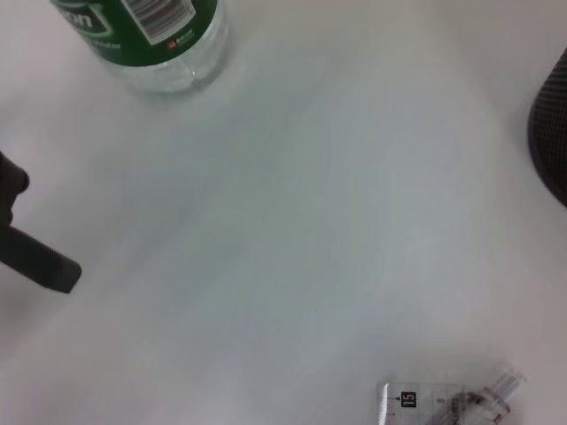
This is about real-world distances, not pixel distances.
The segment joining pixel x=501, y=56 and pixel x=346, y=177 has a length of 8 cm.
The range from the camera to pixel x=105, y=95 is 24 cm.
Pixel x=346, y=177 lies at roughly 22 cm from the camera.
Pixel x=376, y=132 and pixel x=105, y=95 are 12 cm apart.
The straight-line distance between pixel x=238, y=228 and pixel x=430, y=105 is 9 cm.
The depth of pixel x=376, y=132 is 22 cm.
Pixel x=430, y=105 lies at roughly 22 cm from the camera.
